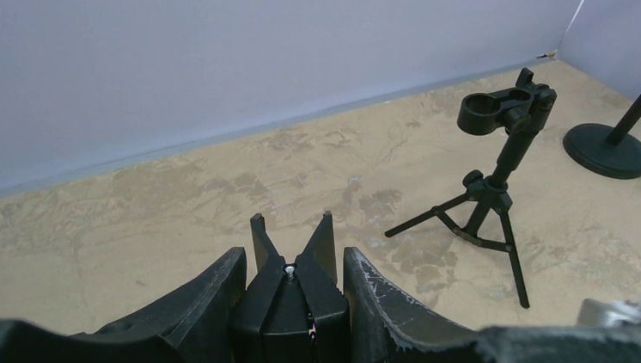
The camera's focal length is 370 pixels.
- farther from lens, pixel column 435, row 97 or pixel column 144, row 95: Pixel column 435, row 97
- farther from lens, pixel column 640, row 232 or pixel column 314, row 265: Pixel column 640, row 232
- farther from lens, pixel column 505, row 305 or pixel column 197, row 155: Pixel column 197, row 155
- pixel column 39, row 28 range from camera: 39.0 cm
- distance pixel column 314, row 265 to pixel column 39, row 28: 43.4 cm
